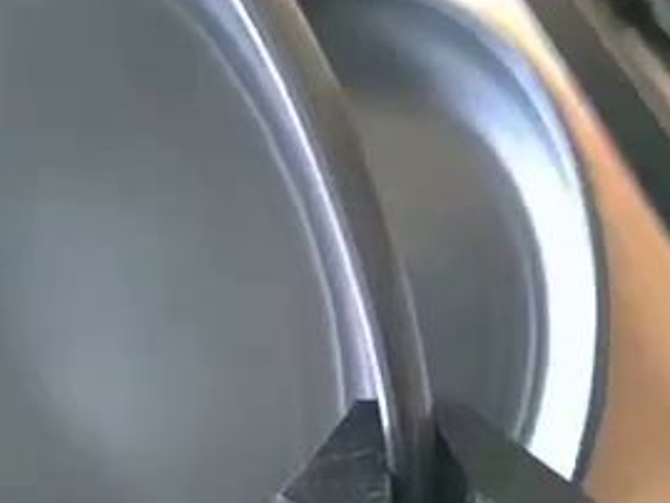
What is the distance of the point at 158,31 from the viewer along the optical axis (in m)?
0.13

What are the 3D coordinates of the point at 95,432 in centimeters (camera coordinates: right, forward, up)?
(-4.9, 16.4, -3.7)

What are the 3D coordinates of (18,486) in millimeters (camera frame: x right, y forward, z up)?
(-71, 178, -53)

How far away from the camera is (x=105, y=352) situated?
0.525 feet

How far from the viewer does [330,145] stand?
0.09 meters

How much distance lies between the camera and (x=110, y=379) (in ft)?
0.53

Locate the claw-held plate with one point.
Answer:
(18, 222)

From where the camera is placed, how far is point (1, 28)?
0.15m

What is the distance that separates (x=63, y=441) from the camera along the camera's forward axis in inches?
6.70

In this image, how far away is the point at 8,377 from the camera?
7.01 inches

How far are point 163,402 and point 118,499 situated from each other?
26 millimetres

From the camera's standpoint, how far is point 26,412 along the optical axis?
0.18 meters
